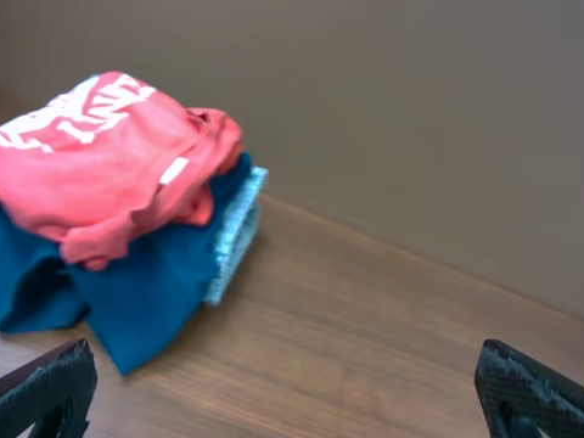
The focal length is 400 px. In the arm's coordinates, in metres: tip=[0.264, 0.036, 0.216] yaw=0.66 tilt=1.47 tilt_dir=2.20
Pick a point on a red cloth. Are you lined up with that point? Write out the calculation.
Red cloth: pixel (73, 163)
Where the gripper would land if lowered straight down: below the picture
Gap right in the picture: about -0.143 m
Gap up in the picture: about 0.220 m
Picture right, in the arm's axes = (cos(yaw), sin(yaw)) = (cos(0.66), sin(0.66)) = (0.790, 0.613)
Picture up, in the arm's axes = (-sin(yaw), cos(yaw)) = (-0.613, 0.790)
Move = gap right * picture right + gap up * picture up = -0.143 * (0.790, 0.613) + 0.220 * (-0.613, 0.790) = (-0.248, 0.086) m
Goal = tip + move = (0.264, 0.036) + (-0.248, 0.086) = (0.016, 0.122) m
Length of the move = sqrt((-0.248)^2 + 0.086^2) = 0.262 m
Lined up (within 0.02 m)? 0.262 >= 0.02, so no
